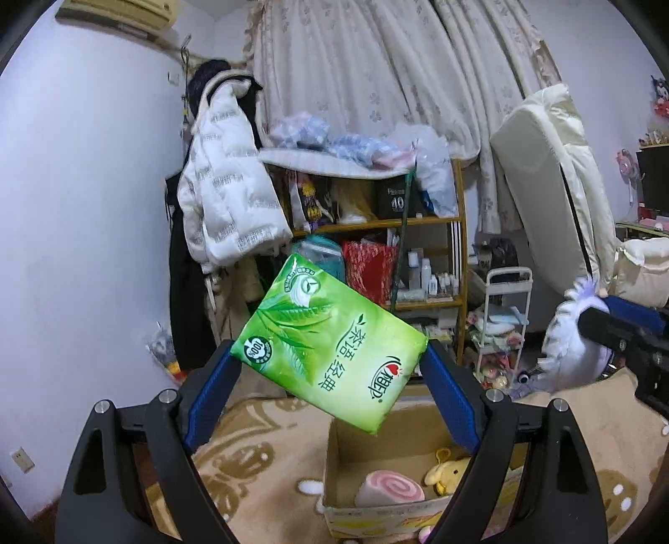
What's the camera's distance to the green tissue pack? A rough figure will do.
Approximately 10 cm.
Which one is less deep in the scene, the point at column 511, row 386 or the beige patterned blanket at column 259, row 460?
The beige patterned blanket at column 259, row 460.
